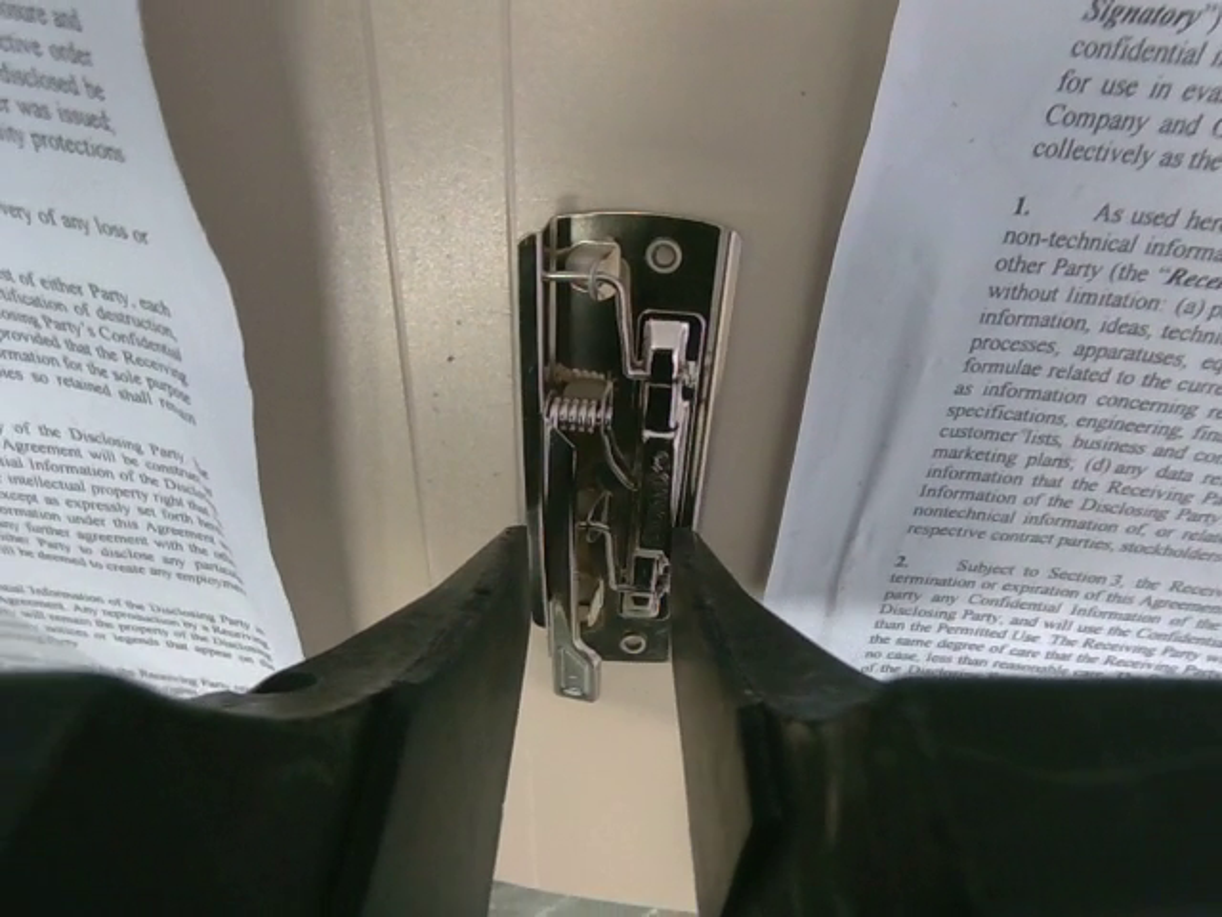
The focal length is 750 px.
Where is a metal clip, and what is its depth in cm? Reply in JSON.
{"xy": [625, 295], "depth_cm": 12.0}
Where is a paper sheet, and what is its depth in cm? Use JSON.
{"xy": [138, 572], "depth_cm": 17.1}
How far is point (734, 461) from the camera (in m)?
0.14
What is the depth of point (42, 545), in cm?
16.8
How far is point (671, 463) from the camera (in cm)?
13.7
